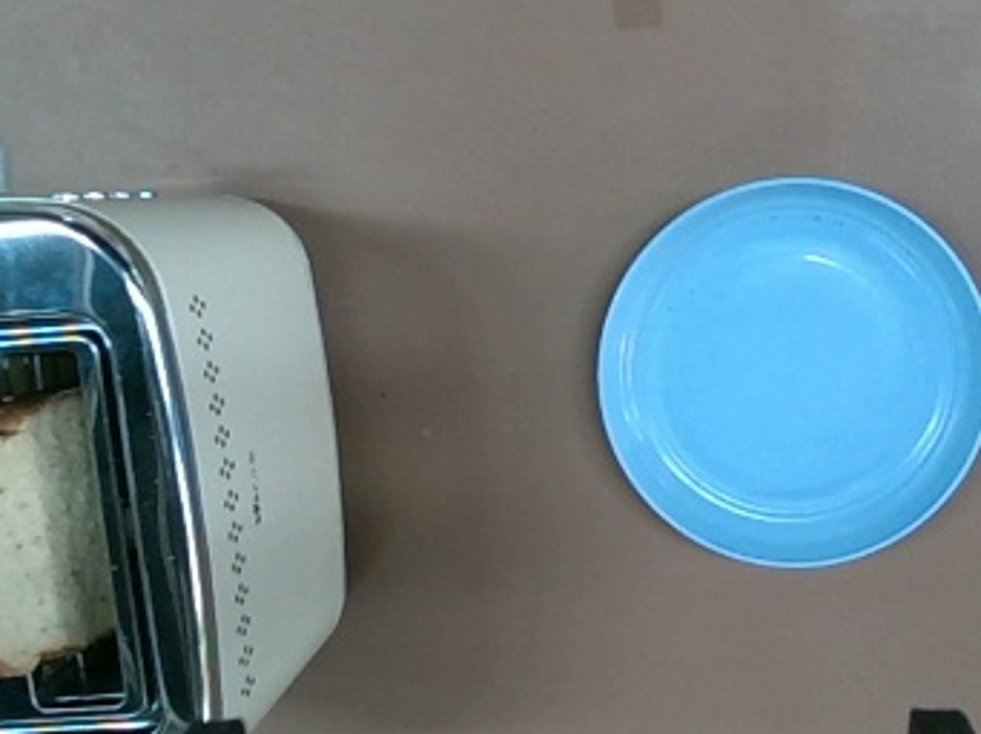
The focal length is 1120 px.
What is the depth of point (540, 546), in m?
0.596
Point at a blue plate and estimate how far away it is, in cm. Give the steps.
Location: (798, 371)
Edges: (797, 179), (797, 566)
Span in pixels = 566 - 179 = 387 px
True span ≈ 19.9 cm
Depth = focal length · true span / span in pixels = 1120 · 19.9 / 387 = 57.6 cm
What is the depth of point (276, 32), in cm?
56.5
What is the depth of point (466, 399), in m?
0.587
